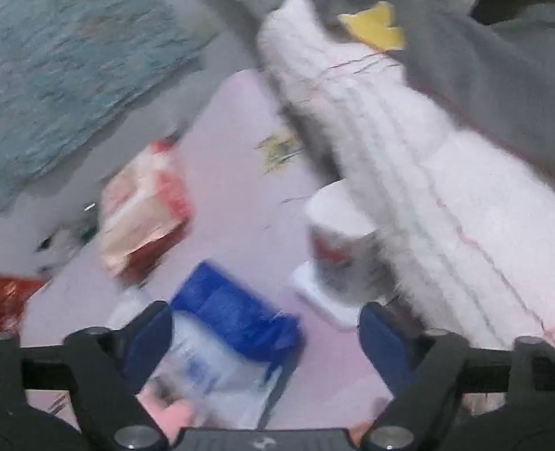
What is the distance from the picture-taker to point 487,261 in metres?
0.172

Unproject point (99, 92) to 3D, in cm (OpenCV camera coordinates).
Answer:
(-74.2, -55.7, 165.3)

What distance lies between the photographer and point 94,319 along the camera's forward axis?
50.0cm

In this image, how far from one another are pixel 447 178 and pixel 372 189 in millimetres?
39

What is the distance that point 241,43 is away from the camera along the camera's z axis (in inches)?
63.28

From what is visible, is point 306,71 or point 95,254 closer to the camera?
point 306,71

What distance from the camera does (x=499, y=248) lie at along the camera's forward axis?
0.171 meters

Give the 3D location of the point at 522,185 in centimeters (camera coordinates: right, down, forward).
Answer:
(11.3, -1.8, 17.6)

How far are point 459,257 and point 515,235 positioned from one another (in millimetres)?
27

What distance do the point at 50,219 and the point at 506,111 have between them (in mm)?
2143

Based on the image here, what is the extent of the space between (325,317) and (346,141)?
0.114 metres

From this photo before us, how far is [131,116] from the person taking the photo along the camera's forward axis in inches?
67.20

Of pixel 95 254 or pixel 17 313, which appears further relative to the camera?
pixel 17 313

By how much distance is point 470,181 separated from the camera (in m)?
0.193

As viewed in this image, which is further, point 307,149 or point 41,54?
point 41,54

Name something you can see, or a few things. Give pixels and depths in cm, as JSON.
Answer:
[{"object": "blue-and-white pack", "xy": [229, 348], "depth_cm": 26.5}]

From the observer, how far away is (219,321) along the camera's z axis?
27.6 centimetres

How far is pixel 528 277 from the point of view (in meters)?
0.156
